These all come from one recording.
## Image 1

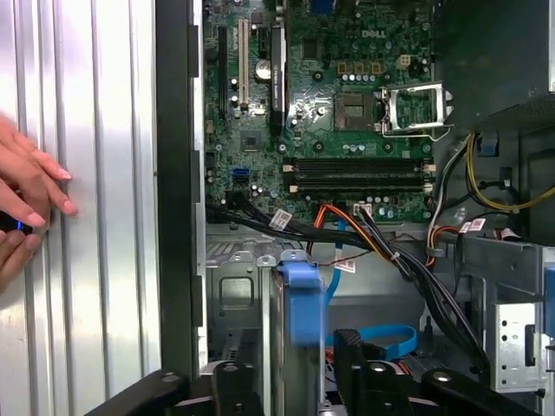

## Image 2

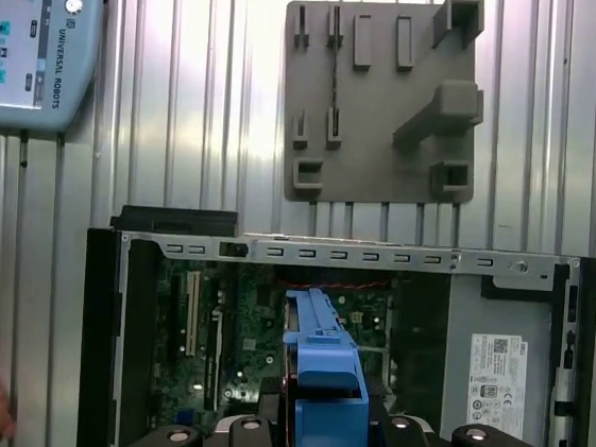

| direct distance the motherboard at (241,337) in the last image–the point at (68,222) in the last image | 22.8 centimeters |
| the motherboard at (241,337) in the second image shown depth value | 44.3 centimeters |
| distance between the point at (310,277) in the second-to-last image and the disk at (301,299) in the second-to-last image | 1.4 centimeters |
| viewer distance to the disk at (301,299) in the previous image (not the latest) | 21.2 centimeters |
